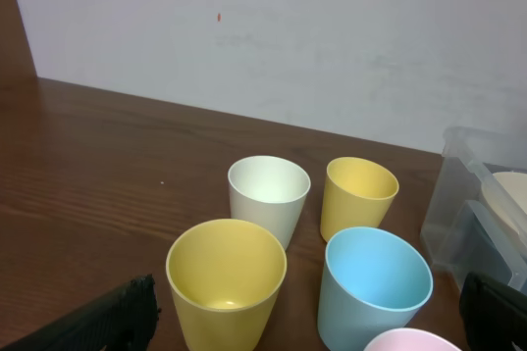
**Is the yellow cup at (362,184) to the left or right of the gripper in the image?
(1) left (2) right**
2

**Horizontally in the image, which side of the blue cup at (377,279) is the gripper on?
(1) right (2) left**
2

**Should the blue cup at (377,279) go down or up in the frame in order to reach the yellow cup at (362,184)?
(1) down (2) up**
2

